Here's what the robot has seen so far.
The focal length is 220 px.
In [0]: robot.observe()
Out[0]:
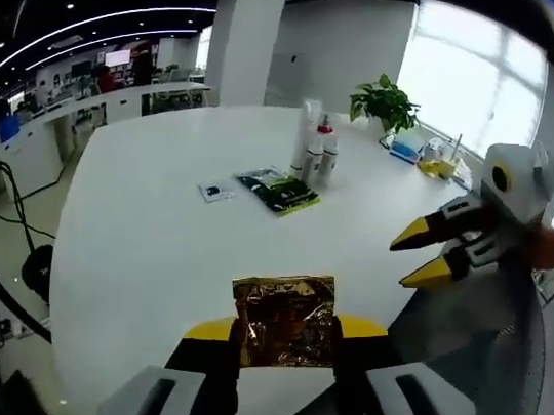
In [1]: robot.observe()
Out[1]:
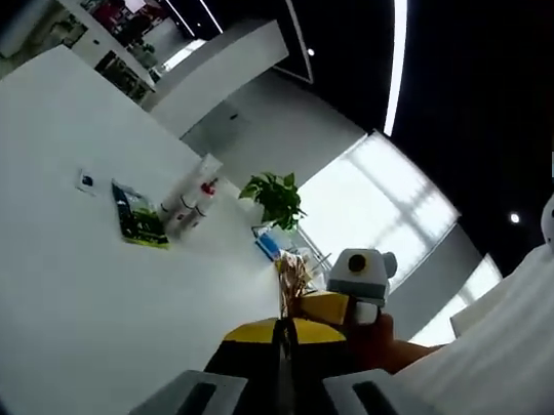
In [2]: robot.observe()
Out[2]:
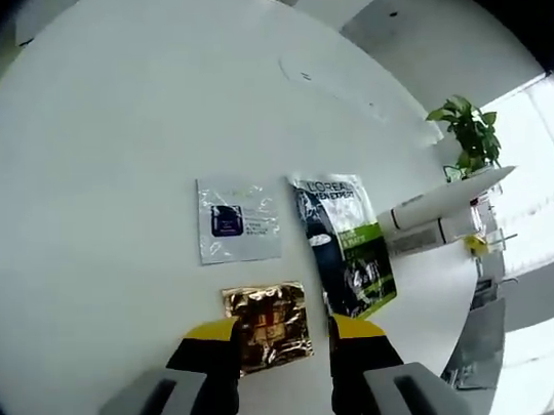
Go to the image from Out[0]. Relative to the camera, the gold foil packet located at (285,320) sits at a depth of 10 cm.
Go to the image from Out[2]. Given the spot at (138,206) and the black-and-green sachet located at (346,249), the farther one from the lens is the black-and-green sachet located at (346,249).
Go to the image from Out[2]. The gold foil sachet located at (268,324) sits 13 cm from the camera.
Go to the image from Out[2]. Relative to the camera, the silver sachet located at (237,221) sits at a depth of 15 cm.
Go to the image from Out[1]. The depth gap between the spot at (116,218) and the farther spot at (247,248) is 55 cm.
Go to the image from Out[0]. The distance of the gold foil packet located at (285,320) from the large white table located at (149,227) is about 27 cm.
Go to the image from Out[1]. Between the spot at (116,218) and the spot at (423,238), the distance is 284 cm.
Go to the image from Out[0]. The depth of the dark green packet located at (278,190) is 42 cm.
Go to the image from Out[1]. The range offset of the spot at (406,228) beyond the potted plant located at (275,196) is 110 cm.
